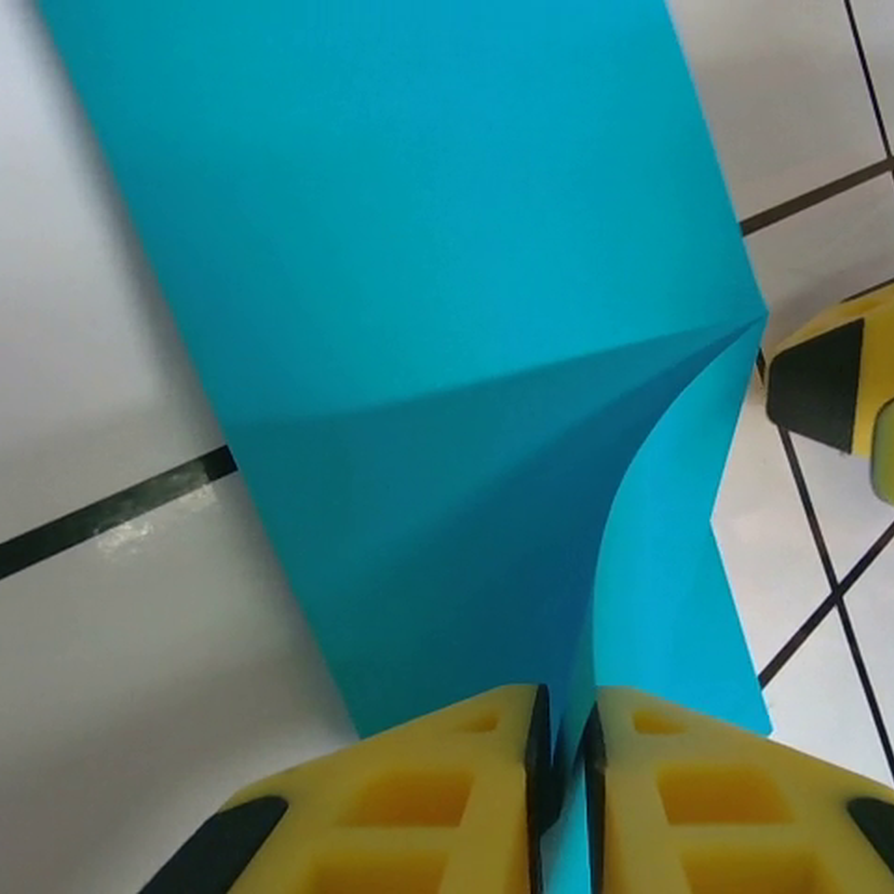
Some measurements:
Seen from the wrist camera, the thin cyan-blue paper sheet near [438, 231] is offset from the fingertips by twenty millimetres left.
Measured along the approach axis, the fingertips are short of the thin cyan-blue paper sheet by forty-five millimetres.
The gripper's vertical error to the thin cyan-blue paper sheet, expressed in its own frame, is fifty-three millimetres up.
